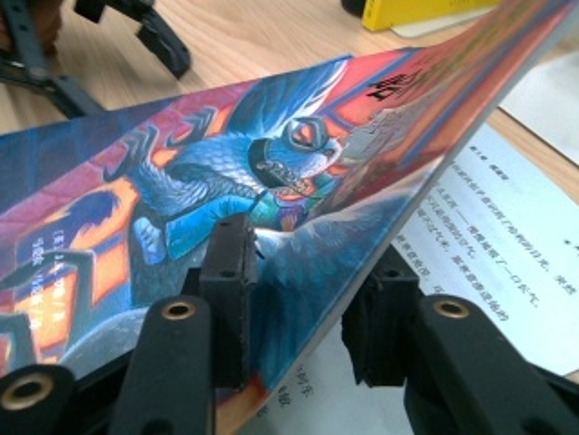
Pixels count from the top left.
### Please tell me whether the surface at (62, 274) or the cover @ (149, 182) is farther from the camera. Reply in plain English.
The cover @ (149, 182), I'd say.

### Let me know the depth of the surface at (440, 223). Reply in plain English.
The surface at (440, 223) sits about 0.212 m away.

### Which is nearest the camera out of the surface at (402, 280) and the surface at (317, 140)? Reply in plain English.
Should be the surface at (402, 280).

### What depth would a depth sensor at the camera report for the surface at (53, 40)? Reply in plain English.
Estimated at 0.261 m.

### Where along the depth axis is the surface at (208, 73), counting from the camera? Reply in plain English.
Maybe 0.276 m.

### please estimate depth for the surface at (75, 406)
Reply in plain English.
Roughly 0.054 m.

